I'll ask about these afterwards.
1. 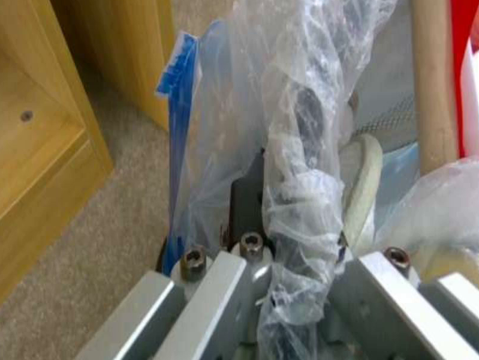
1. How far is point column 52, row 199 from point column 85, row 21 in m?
0.225 m
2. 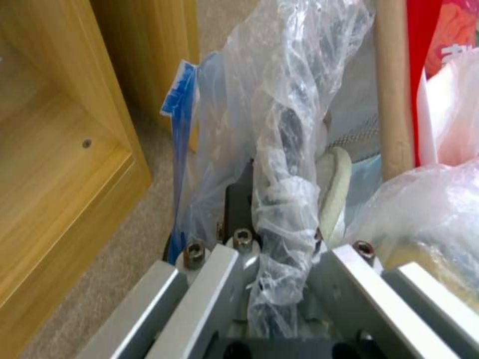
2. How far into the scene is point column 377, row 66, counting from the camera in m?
0.124 m
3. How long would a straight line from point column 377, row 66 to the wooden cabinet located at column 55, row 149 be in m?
0.453 m
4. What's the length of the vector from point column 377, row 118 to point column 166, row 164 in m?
0.432 m
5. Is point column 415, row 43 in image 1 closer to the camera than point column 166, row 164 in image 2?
Yep
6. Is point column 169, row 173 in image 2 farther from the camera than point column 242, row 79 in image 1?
Yep
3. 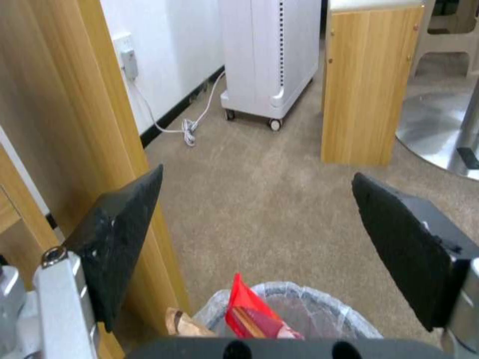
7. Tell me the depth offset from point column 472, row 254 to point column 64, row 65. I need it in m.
0.220 m
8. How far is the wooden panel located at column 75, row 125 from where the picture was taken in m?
0.341 m
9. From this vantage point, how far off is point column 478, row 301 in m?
0.067 m
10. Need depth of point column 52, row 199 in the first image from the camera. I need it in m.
0.382 m
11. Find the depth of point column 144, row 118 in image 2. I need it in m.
0.550 m
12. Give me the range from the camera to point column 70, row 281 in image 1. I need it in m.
0.397 m
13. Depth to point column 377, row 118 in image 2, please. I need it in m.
0.134 m
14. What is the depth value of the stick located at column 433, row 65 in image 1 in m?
0.122 m
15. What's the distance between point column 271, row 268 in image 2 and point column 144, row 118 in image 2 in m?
0.527 m
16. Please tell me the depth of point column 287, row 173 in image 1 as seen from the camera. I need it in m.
0.091 m
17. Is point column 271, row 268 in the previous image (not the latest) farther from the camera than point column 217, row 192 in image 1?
Nope
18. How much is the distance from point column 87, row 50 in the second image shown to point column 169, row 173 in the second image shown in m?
0.231 m
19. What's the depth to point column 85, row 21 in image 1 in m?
0.467 m
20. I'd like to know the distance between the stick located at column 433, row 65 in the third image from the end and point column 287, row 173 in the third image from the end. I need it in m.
0.083 m
